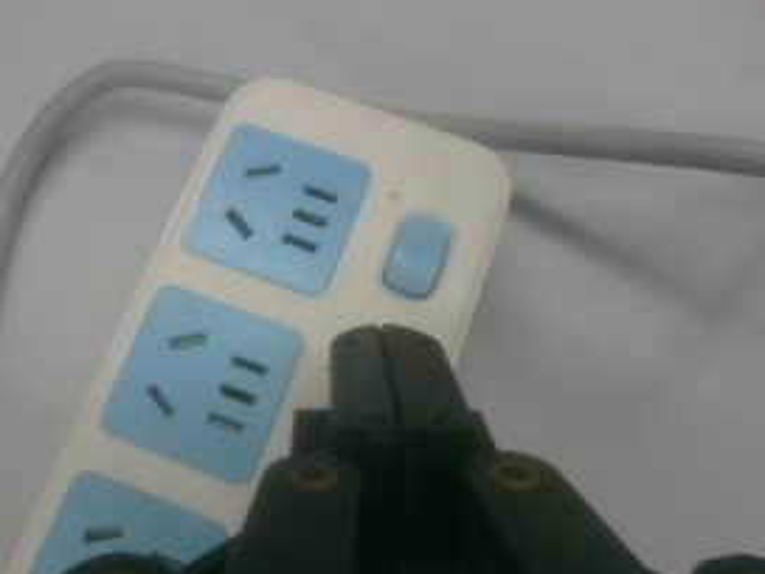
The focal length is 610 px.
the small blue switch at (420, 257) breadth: 0.5 inches
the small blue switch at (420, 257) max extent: 0.7 inches
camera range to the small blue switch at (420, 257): 5.3 inches
